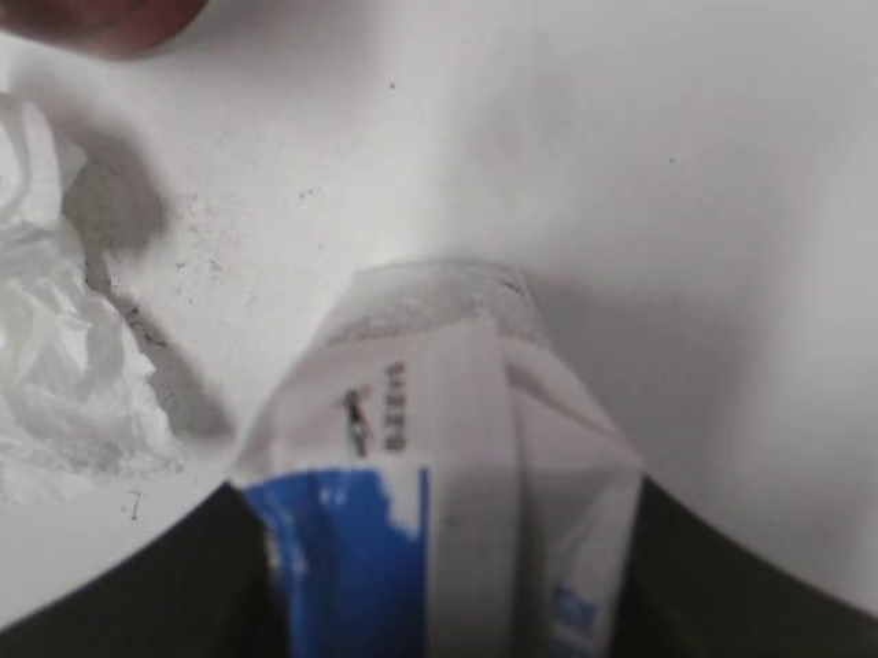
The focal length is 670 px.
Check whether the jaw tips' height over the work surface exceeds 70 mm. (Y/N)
N.
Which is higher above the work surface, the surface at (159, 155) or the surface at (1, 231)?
The surface at (1, 231).
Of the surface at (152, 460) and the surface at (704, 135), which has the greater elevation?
The surface at (152, 460).
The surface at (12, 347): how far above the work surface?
22 mm.
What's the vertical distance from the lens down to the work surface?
158 mm.
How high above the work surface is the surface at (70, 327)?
17 mm.
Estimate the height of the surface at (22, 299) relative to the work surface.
17 mm.
